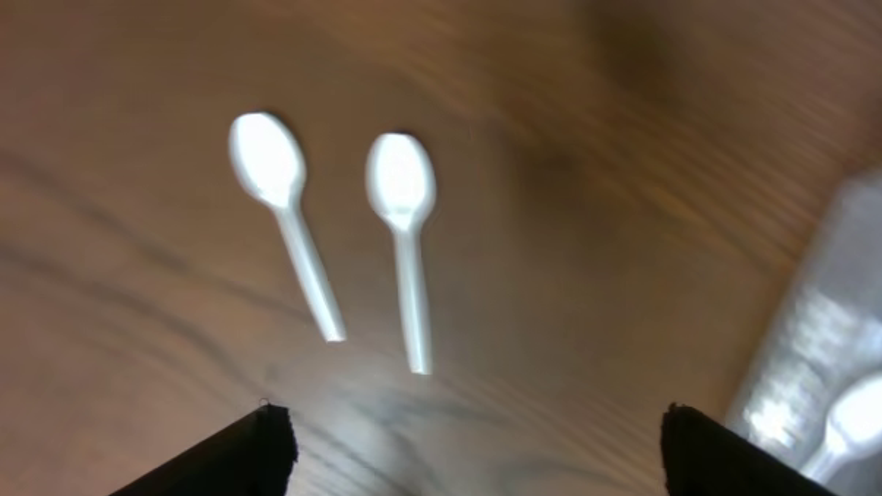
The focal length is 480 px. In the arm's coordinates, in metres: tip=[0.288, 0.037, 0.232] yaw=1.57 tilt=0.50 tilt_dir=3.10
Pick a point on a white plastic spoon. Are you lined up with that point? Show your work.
White plastic spoon: pixel (869, 414)
Spot straight below the gripper: (461, 327)
Error right in the picture: about 0.296 m
Error up in the picture: about -0.061 m
Picture right, in the arm's axes = (cos(yaw), sin(yaw)) = (cos(1.57), sin(1.57)) = (0.001, 1.000)
Picture up, in the arm's axes = (-sin(yaw), cos(yaw)) = (-1.000, 0.001)
Move = error right * picture right + error up * picture up = 0.296 * (0.001, 1.000) + (-0.061) * (-1.000, 0.001) = (0.061, 0.296) m
Target = tip + move = (0.288, 0.037) + (0.061, 0.296) = (0.349, 0.333) m
Length of the move = sqrt(0.061^2 + 0.296^2) = 0.302 m
Lined up (within 0.02 m)? 0.302 >= 0.02, so no
